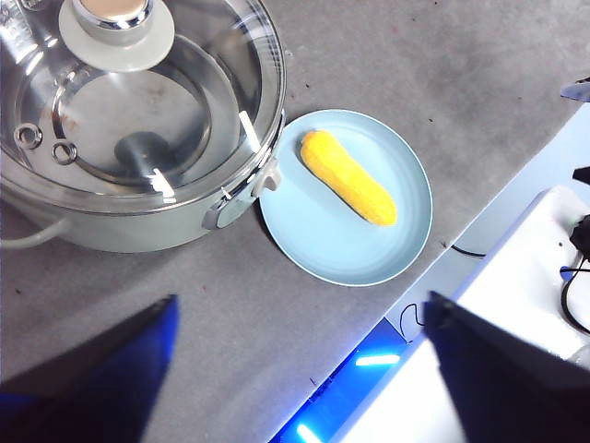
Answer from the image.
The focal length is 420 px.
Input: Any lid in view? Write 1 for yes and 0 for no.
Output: 1
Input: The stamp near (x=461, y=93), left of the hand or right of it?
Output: Not in the image
